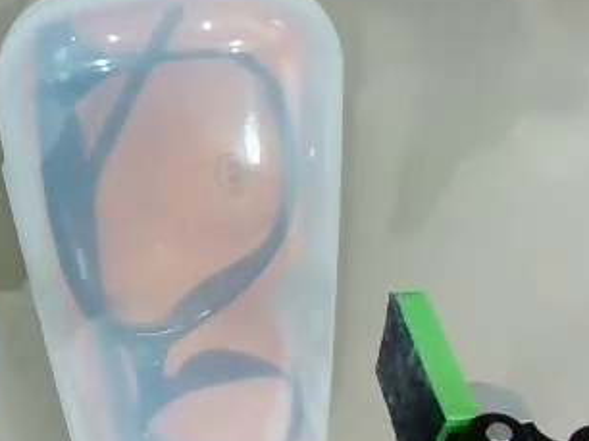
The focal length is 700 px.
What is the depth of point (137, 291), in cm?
15.2
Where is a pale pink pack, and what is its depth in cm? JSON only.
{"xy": [170, 243], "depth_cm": 14.9}
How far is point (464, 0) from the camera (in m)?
0.15
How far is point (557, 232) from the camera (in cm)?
18.0
